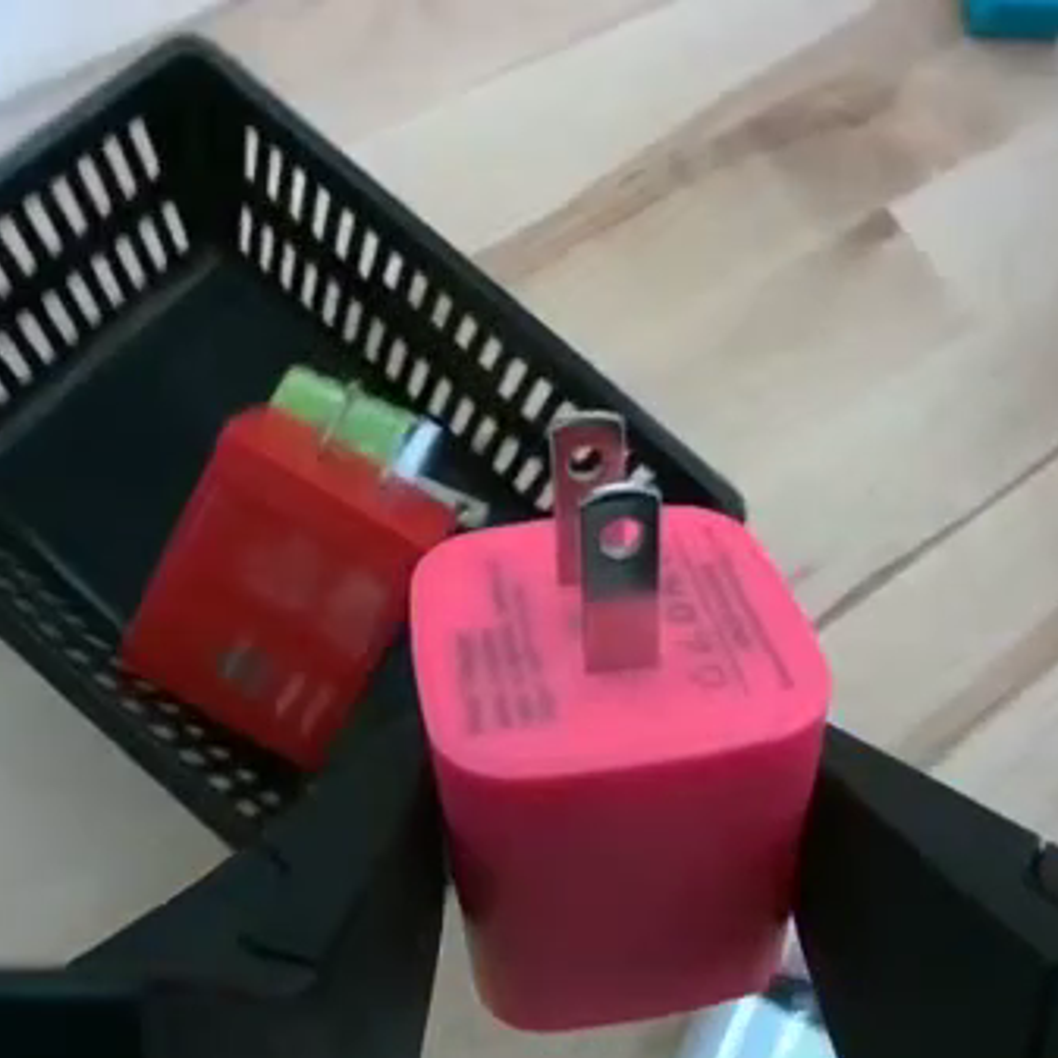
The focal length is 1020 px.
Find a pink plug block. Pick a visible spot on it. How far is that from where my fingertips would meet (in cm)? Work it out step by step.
Where the fingertips would meet: pixel (621, 752), depth ≈ 11.0 cm
Pink plug block: pixel (610, 770), depth ≈ 7.4 cm
Forward = object depth − fingertip depth = 7.4 − 11.0 = -3.6 cm
Right of the fingertips ≈ -0.4 cm
Down from the fingertips ≈ -0.5 cm
Distance = √(forward² + right² + down²) = √((-3.6)² + (-0.4)² + (-0.5)²) = 3.7 cm
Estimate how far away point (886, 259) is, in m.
0.29
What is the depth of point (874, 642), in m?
0.26
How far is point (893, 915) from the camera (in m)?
0.08
